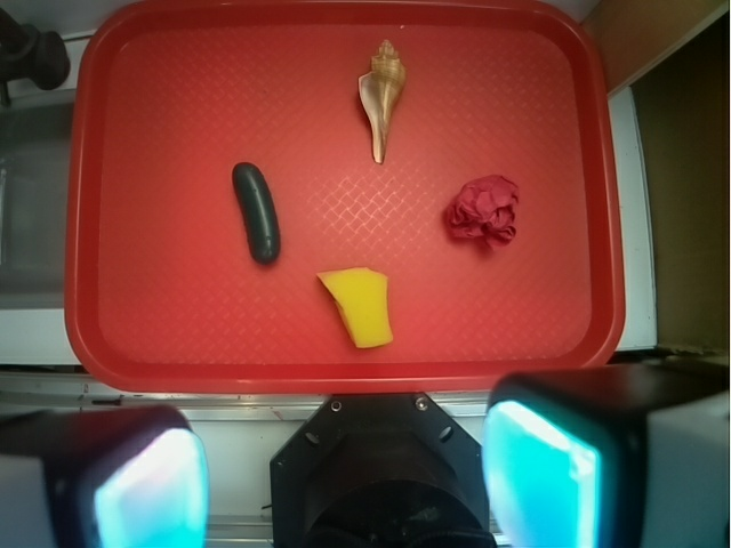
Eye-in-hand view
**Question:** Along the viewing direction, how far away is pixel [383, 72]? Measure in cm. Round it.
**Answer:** roughly 30cm

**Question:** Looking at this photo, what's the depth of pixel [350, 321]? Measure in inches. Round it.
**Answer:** roughly 11in

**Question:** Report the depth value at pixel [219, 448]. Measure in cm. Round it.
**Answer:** roughly 30cm

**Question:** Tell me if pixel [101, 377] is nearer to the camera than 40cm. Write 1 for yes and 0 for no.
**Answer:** 1

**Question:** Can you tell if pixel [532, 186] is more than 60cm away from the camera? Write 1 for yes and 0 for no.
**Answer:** 0

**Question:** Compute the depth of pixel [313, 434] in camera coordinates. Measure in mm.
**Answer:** roughly 256mm

